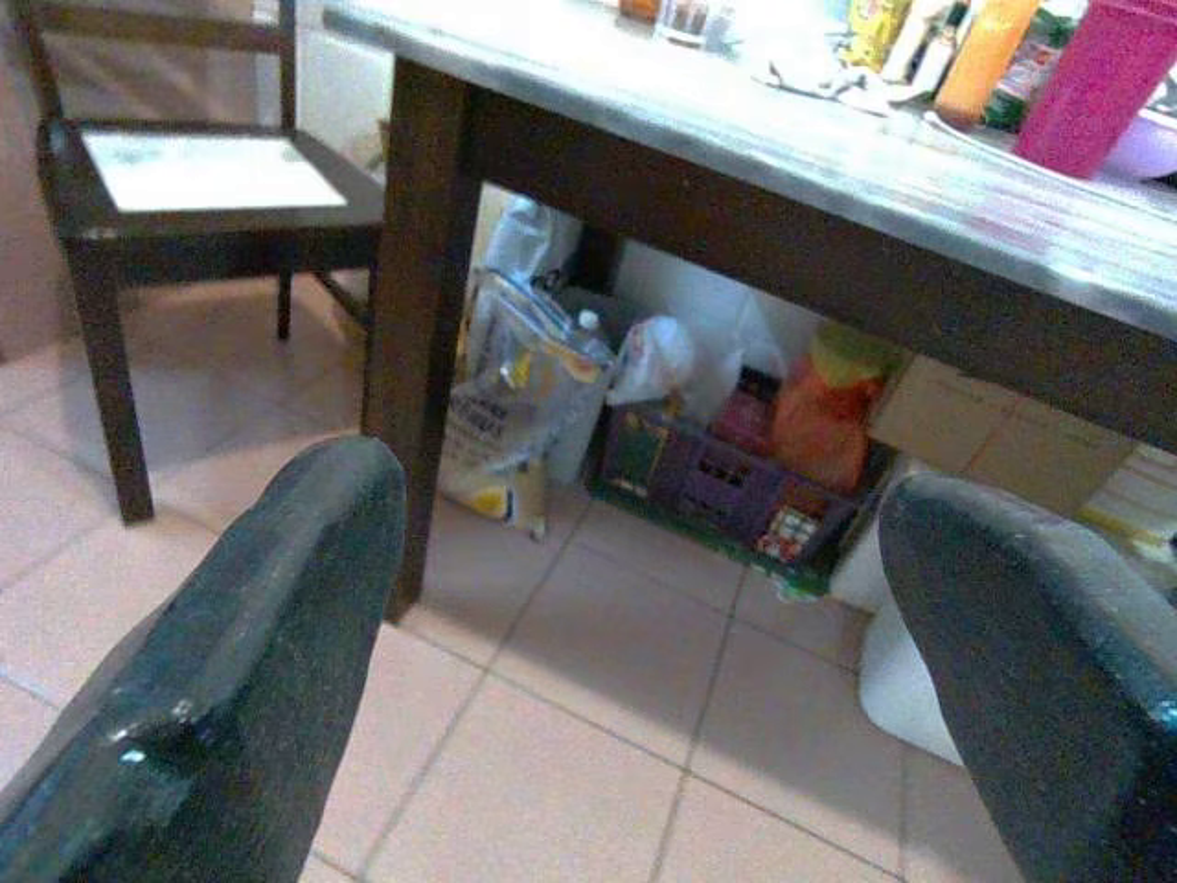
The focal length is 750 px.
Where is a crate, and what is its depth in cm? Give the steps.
Pixel: (732, 492)
Edge pixels: (604, 463), (855, 510)
Size in the image = sqrt((855 - 604)**2 + (510 - 463)**2) = 255 px
Physical size ~ 39.7 cm
Depth = focal length * physical size / size in the image = 750 * 39.7 / 255 = 116.8 cm
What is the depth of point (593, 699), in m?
0.959
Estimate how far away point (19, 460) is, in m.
1.002
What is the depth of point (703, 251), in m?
0.552
